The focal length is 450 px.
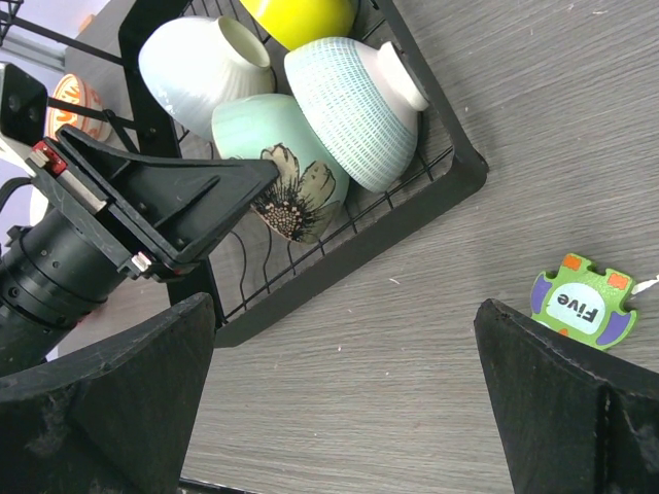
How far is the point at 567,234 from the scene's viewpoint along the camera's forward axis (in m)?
0.264

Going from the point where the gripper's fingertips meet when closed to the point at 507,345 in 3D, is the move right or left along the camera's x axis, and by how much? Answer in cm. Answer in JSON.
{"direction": "right", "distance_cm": 4.3}

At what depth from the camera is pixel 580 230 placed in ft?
0.852

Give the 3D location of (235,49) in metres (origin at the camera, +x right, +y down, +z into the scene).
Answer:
(-0.073, -0.154, 0.354)

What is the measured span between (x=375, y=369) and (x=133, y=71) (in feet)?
1.409

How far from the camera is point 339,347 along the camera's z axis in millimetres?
370

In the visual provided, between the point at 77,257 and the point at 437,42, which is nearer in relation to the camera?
the point at 77,257

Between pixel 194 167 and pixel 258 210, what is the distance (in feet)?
0.163

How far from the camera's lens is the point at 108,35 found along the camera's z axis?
727mm

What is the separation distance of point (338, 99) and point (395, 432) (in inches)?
9.42

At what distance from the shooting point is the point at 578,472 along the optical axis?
0.080m

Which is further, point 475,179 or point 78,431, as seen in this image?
point 475,179

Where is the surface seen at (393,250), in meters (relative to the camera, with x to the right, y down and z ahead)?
(0.050, 0.003, 0.344)

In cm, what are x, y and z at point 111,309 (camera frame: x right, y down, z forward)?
(-30.2, 8.7, 63.2)

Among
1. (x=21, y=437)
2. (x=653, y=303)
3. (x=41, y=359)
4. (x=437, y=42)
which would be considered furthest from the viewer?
(x=437, y=42)

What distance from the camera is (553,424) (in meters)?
0.090

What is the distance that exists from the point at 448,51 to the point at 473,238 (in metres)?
0.141

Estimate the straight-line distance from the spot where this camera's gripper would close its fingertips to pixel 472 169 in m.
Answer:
0.152

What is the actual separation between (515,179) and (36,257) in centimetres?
29.0

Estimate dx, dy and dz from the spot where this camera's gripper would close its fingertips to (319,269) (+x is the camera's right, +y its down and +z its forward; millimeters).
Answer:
(-11, -4, 165)

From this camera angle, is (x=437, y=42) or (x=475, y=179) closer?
(x=475, y=179)

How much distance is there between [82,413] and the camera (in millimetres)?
78

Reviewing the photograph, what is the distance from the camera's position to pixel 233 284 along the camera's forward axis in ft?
1.524

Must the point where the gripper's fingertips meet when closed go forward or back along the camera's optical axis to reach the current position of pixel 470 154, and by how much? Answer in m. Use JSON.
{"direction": "forward", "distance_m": 0.109}

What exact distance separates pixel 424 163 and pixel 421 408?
17.9 centimetres

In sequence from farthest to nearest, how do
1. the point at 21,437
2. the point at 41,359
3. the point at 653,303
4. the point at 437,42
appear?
the point at 437,42 → the point at 41,359 → the point at 653,303 → the point at 21,437

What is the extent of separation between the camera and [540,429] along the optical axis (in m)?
0.095
